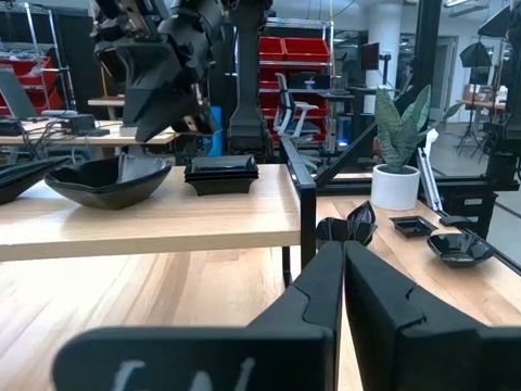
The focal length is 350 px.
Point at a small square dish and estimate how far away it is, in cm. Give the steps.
Position in the image: (414, 227)
Opposite edges: (394, 226), (434, 226)
Span in pixels = 434 - 394 = 40 px
Real span: about 7.0 cm
Distance from the camera = focal length * real span / span in pixels = 350 * 7.0 / 40 = 61.2 cm
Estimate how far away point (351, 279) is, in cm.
9.2
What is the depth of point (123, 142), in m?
1.74
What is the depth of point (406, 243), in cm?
56.4
